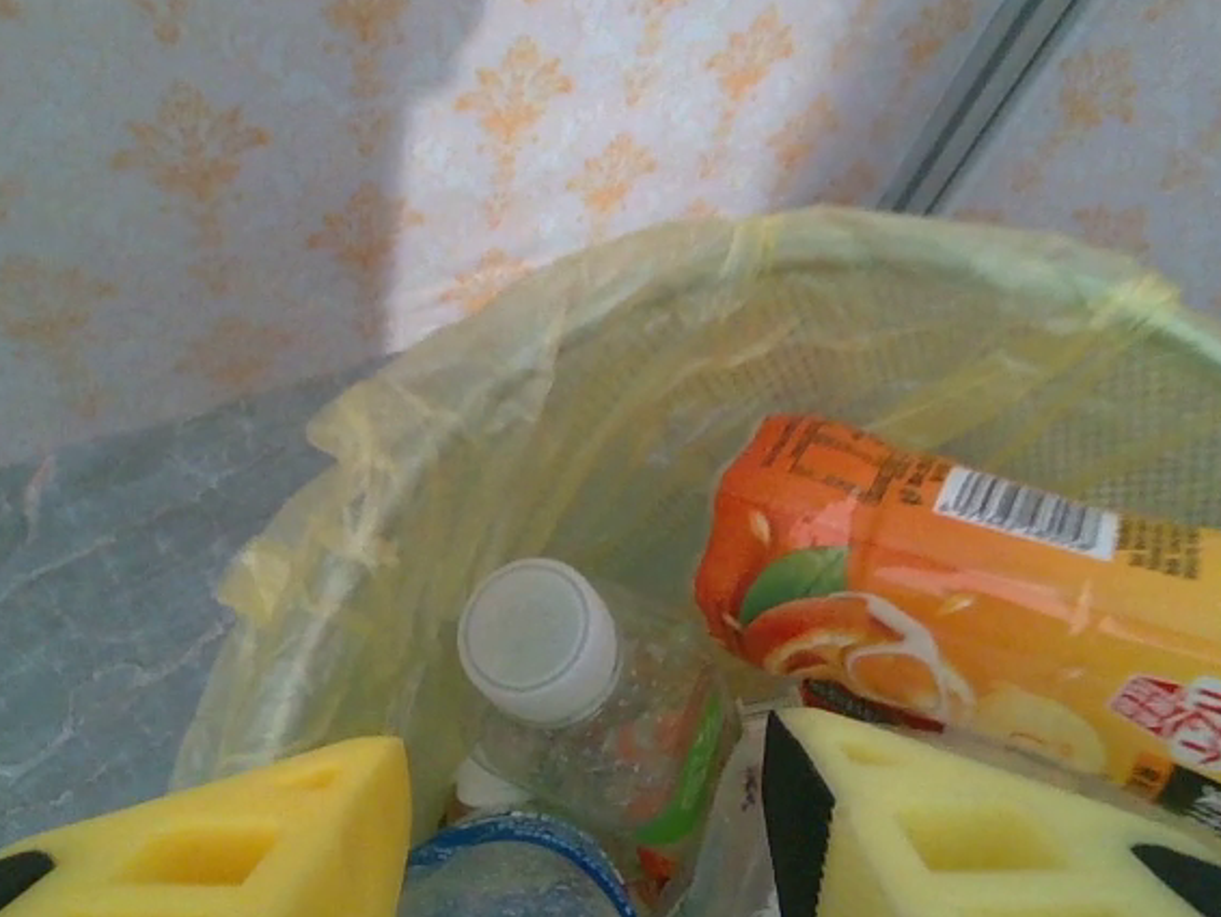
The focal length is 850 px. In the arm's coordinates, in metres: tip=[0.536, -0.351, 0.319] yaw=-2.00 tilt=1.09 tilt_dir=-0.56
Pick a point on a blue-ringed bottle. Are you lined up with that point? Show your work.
Blue-ringed bottle: pixel (520, 881)
Going straight down, the gripper lands at: (484, 875)
Error right in the image ≈ 0.007 m
Error up in the image ≈ -0.001 m
Image right, in the arm's axes = (cos(yaw), sin(yaw)) = (cos(-2.00), sin(-2.00)) = (-0.416, -0.909)
Image up, in the arm's axes = (-sin(yaw), cos(yaw)) = (0.909, -0.416)
Move = error right × image right + error up × image up = 0.007 × (-0.416, -0.909) + (-0.001) × (0.909, -0.416) = (-0.004, -0.006) m
Goal = tip + move = (0.536, -0.351) + (-0.004, -0.006) = (0.532, -0.357) m
Distance to move = √((-0.004)² + (-0.006)²) = 0.007 m
Lined up (within 0.02 m)? 0.007 < 0.02, so yes
